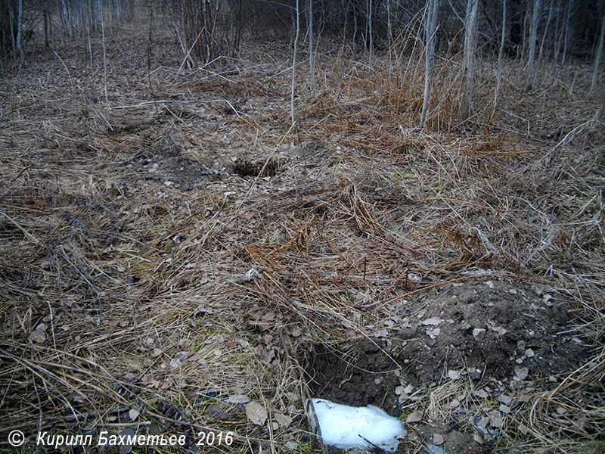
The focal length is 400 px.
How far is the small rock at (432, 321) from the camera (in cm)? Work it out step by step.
Edge pixels: (421, 321), (443, 321)
True size ≈ 12.6 cm
Apparent size = 443 - 421 = 22 px
Depth = focal length · true size / apparent size = 400 · 12.6 / 22 = 229.1 cm
